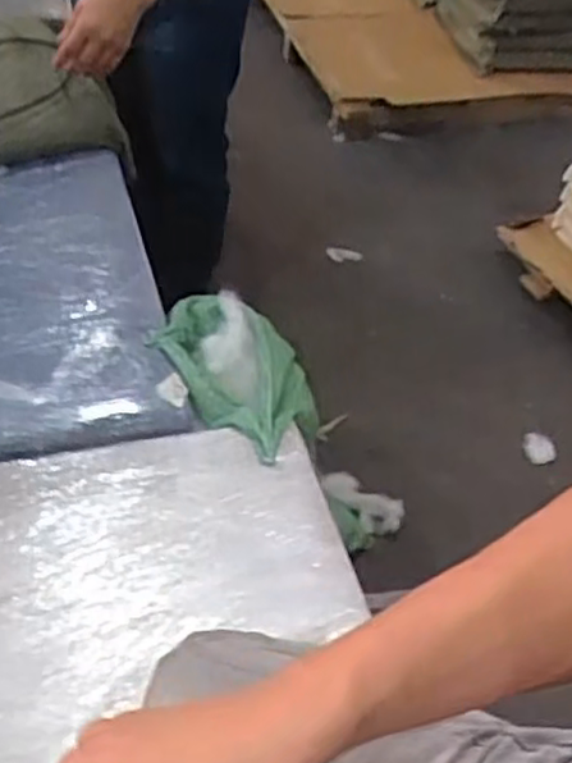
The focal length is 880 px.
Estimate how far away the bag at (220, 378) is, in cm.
117.0
